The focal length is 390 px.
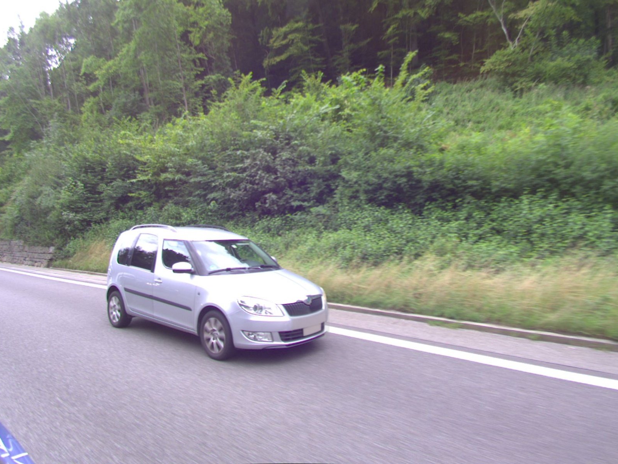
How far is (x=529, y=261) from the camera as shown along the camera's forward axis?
813cm

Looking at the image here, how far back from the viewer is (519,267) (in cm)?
799

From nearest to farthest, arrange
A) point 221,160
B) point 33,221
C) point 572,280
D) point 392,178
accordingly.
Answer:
point 572,280 → point 392,178 → point 221,160 → point 33,221

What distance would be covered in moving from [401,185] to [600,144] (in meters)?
4.93

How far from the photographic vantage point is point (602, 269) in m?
7.08

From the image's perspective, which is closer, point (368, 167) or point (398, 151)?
point (398, 151)

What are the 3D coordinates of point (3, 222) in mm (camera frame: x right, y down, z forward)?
(-20852, -655, 25484)

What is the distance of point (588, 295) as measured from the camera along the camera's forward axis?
5.75 m

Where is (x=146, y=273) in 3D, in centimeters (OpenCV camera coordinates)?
(-246, 61, 572)

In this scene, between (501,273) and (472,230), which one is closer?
(501,273)

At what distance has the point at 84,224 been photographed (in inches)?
729

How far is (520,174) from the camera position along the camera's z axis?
971 cm

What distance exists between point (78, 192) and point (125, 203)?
88.5 inches

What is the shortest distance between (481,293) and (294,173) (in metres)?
8.60

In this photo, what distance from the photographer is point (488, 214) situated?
9923mm

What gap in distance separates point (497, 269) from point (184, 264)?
6.10 meters

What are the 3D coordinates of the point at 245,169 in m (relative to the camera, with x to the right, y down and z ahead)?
(-2.42, -2.33, 14.64)

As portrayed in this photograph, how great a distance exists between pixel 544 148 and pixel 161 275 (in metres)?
9.39

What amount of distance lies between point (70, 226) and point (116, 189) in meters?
2.76

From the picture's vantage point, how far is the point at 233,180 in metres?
14.4

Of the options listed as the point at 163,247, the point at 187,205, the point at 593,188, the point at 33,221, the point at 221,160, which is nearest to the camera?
the point at 163,247

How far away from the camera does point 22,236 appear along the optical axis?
2196 cm

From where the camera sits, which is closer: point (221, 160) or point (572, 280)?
point (572, 280)
